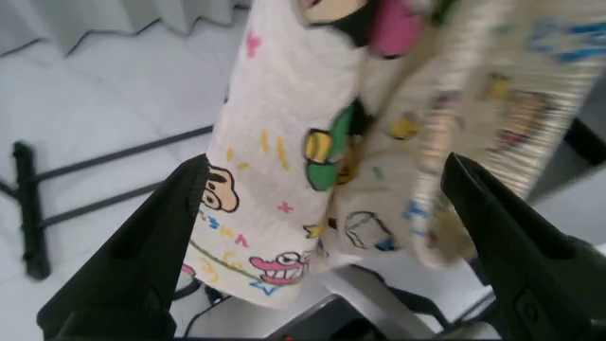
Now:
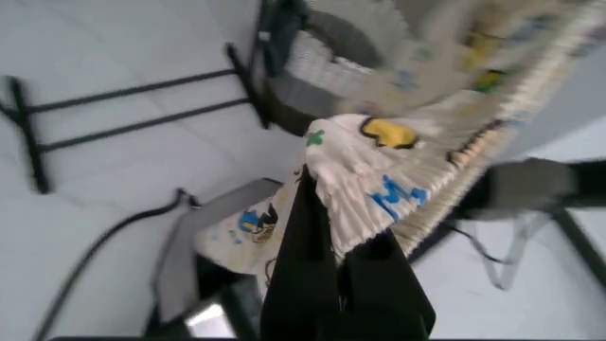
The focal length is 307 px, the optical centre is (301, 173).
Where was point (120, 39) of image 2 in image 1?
[138, 91]
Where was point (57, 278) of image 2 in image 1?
out of view
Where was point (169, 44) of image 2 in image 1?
[189, 92]
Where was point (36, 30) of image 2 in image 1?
[51, 91]
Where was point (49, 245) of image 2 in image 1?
out of view
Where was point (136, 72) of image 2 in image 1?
[154, 125]
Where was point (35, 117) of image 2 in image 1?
[42, 186]
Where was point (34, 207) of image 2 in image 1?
[26, 300]
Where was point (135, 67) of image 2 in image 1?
[153, 119]
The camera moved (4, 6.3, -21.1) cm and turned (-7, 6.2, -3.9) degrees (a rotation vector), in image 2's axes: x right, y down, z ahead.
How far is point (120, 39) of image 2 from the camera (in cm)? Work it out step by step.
Same point in image 1: (138, 91)
Lens distortion: small
Without the rotation = (138, 91) rotated by (7, -6.2, 3.9) degrees = (92, 28)
Disparity in x = 92 - 120 = -28 px
Pixels from centre = 92 - 301 = -209 px
Depth = (focal length * move right - pixels from centre * move ahead) / disparity = (307 * 4 - (-209) * (-21.1)) / (-28) = (1228 - 4409.9) / (-28) = -3181.9 / (-28) = 113.6 cm
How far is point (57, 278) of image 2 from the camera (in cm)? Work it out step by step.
Same point in image 1: out of view, so can't triangulate
Depth ~ 80.7 cm
